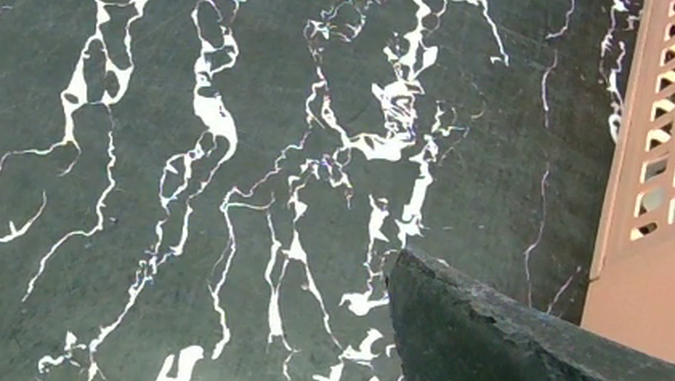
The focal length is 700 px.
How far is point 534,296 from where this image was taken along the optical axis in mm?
336

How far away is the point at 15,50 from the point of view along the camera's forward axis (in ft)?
0.92

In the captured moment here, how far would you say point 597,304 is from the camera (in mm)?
338

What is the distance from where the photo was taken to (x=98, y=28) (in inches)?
11.86

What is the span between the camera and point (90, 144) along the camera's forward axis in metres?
0.28

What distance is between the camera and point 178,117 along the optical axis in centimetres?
29.9

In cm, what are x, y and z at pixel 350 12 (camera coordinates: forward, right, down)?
(36.6, 0.5, -9.2)

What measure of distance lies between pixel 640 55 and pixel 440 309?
14.09 inches

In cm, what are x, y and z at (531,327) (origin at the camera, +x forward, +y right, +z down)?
(10.6, 2.7, 1.9)

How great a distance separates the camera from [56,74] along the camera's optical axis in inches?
11.14

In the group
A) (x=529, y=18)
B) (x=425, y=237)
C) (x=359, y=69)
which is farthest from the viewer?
(x=529, y=18)

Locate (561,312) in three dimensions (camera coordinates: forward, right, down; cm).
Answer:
(33.9, 9.8, 5.5)

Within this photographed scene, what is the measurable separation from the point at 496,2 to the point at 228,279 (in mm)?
235

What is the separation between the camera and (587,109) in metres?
0.40

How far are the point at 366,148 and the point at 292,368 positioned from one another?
112mm

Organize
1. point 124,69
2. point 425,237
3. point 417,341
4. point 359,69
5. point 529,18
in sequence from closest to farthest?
point 417,341 → point 124,69 → point 425,237 → point 359,69 → point 529,18

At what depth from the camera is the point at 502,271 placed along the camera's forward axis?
335mm

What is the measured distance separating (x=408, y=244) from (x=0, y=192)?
6.91 inches

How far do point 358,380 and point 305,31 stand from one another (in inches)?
6.69

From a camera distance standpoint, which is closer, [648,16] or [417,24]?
[417,24]

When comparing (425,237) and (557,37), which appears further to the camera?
(557,37)

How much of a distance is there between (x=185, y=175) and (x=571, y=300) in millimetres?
186

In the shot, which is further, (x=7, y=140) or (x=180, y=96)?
(x=180, y=96)
